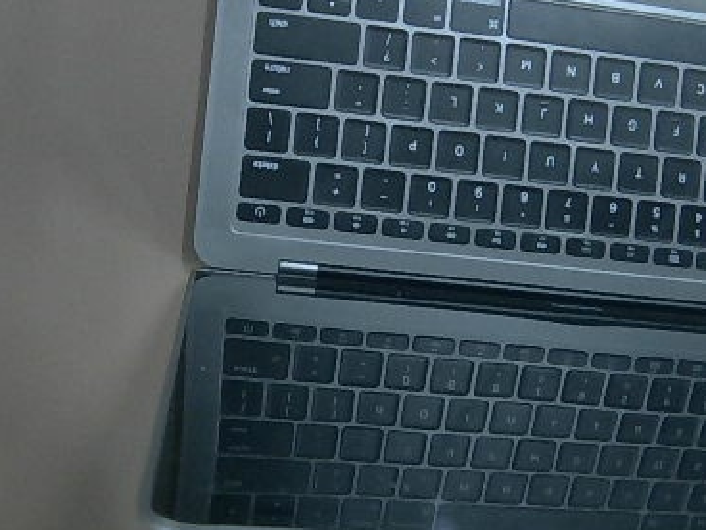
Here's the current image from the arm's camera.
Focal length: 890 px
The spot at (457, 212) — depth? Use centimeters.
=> 36 cm
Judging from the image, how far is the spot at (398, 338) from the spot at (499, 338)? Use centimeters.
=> 4 cm
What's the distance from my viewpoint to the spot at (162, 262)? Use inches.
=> 14 in
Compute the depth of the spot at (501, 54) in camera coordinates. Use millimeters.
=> 359 mm
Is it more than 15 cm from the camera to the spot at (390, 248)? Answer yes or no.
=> yes
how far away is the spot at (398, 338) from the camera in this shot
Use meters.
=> 0.28 m
